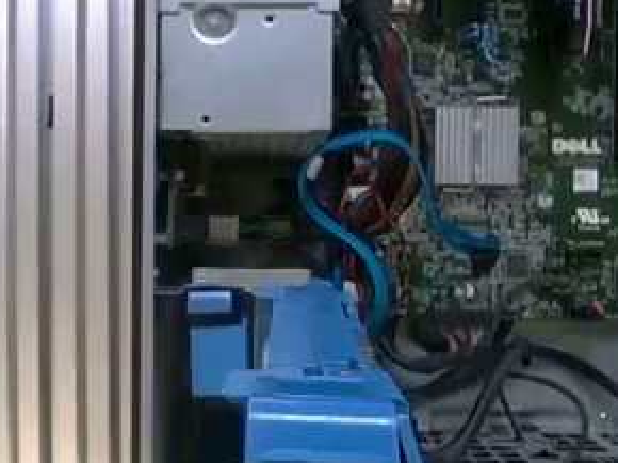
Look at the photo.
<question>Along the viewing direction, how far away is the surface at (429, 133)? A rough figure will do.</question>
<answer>about 18 inches</answer>
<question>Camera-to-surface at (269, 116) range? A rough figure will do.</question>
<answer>about 12 inches</answer>
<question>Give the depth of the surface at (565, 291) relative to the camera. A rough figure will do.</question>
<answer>about 18 inches</answer>
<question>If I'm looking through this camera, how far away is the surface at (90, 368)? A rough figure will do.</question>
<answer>about 18 inches</answer>
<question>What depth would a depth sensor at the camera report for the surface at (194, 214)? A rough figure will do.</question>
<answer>about 13 inches</answer>
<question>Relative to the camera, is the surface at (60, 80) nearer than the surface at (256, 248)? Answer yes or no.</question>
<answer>no</answer>
